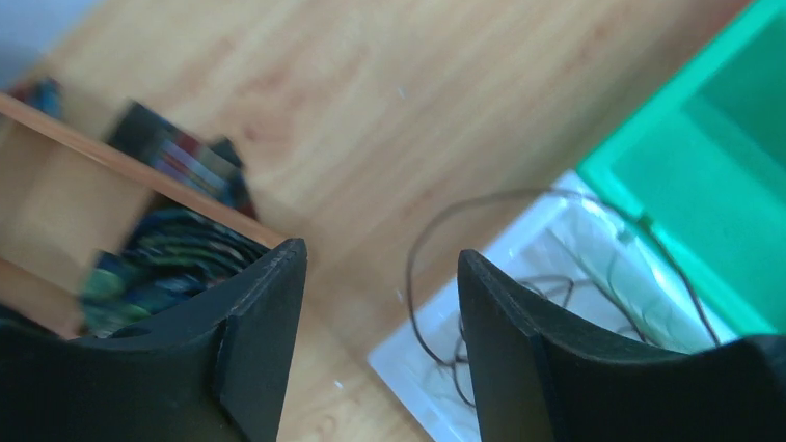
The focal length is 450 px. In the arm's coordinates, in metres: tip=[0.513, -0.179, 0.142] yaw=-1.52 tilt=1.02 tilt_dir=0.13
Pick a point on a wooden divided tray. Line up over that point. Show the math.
Wooden divided tray: at (59, 205)
Where the gripper would land: (410, 259)
Gap right in the picture ≈ -0.213 m
Gap up in the picture ≈ 0.028 m
Picture right, in the arm's axes = (cos(yaw), sin(yaw)) = (cos(-1.52), sin(-1.52)) = (0.051, -0.999)
Picture up, in the arm's axes = (-sin(yaw), cos(yaw)) = (0.999, 0.051)
Move = gap right * picture right + gap up * picture up = -0.213 * (0.051, -0.999) + 0.028 * (0.999, 0.051) = (0.017, 0.214) m
Target = tip + move = (0.513, -0.179) + (0.017, 0.214) = (0.530, 0.035) m
Length of the move = sqrt(0.017^2 + 0.214^2) = 0.215 m
Lined up already (within 0.02 m)? 0.215 >= 0.02, so no
